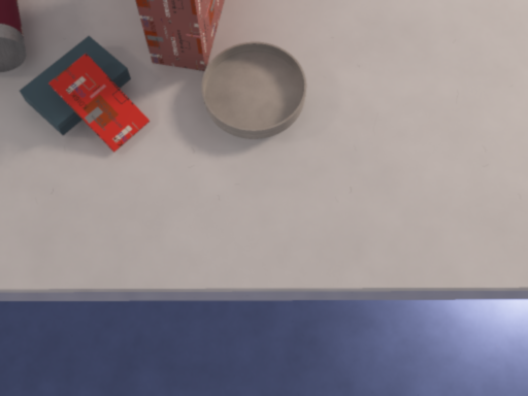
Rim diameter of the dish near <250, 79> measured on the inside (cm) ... 8.7
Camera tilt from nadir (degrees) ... 24
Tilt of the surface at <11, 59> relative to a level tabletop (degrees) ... 90
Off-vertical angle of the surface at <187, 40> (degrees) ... 0
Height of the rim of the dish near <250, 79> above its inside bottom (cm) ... 1.2
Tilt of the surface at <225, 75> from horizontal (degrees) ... 0
